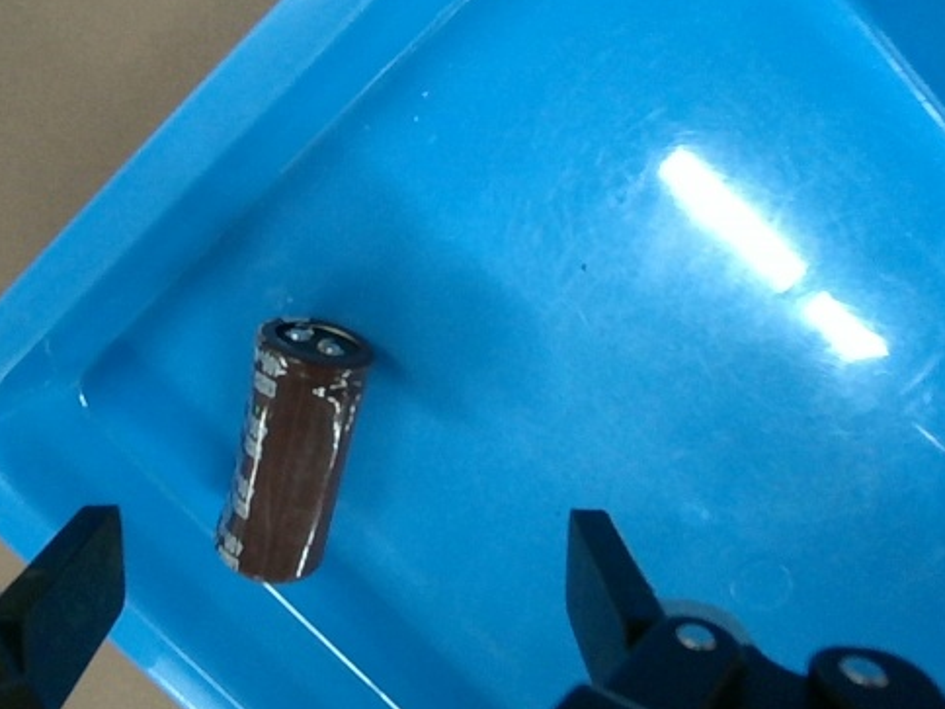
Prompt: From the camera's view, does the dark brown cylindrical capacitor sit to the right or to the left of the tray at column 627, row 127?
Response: left

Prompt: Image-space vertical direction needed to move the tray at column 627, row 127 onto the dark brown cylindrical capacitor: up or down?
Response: down

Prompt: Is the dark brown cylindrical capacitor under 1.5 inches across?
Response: yes

